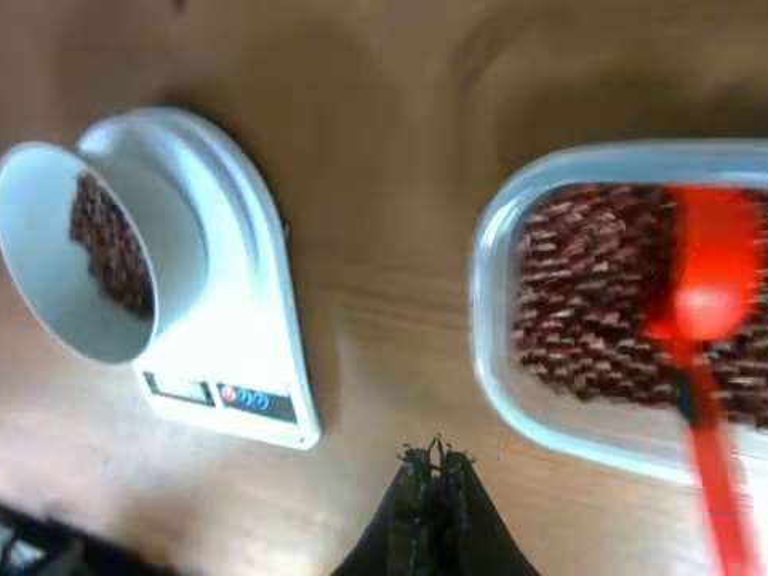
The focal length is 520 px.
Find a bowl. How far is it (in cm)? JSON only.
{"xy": [44, 240], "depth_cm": 30.3}
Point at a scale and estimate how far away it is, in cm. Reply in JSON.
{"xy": [242, 312], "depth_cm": 30.6}
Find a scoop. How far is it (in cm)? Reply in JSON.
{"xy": [716, 288], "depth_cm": 17.7}
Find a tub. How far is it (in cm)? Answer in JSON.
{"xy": [485, 292], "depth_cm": 19.5}
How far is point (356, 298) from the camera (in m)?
0.313
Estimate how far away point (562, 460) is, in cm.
29.4
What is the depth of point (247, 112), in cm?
29.9
